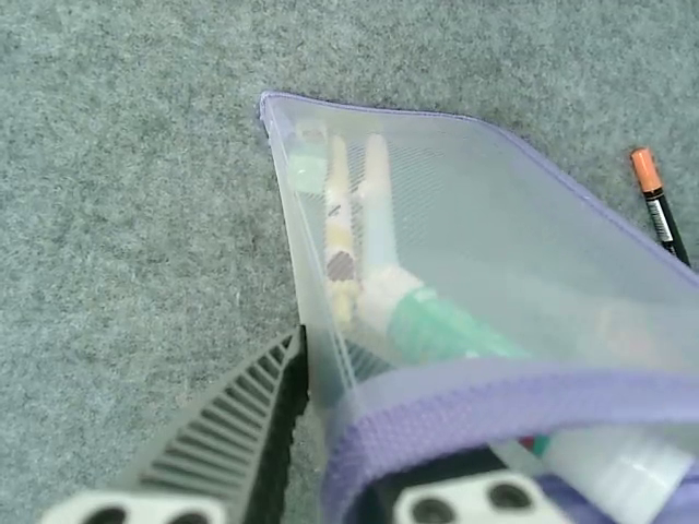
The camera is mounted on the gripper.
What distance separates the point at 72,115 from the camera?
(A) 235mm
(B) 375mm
A
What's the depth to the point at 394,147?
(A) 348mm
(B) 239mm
B
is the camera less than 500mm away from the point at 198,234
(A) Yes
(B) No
A
